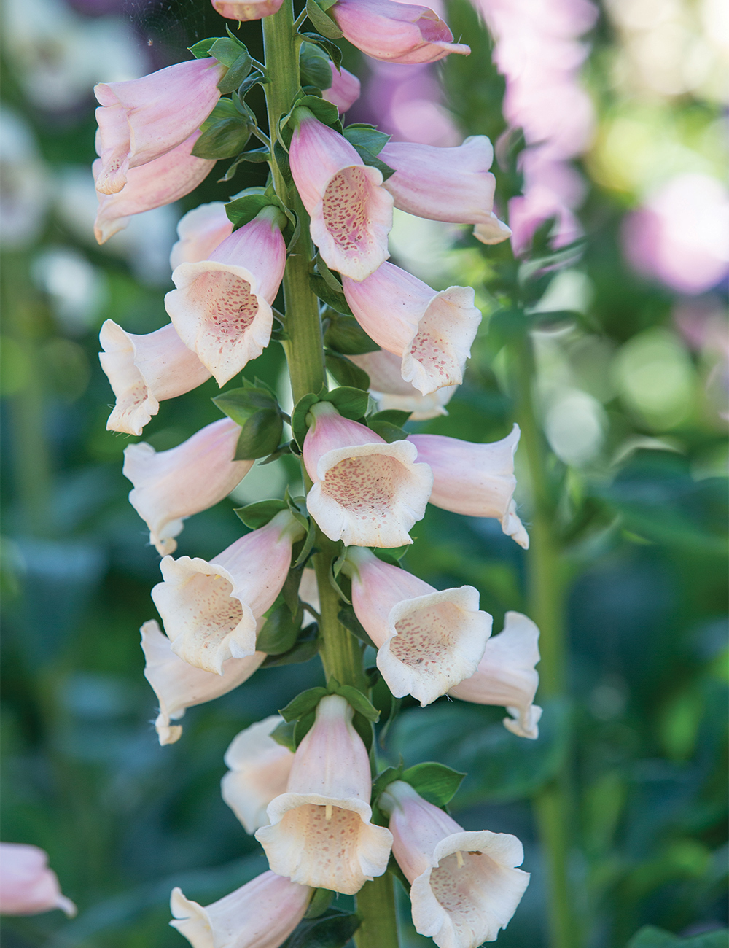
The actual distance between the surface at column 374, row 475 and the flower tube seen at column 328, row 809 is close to 0.088 meters.
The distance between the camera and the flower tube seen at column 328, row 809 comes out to 0.392 meters.
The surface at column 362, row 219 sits 0.391 meters from the camera.
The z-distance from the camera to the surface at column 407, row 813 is 0.413 meters.
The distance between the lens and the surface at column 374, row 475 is 0.404 meters.
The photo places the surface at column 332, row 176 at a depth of 0.380 meters.
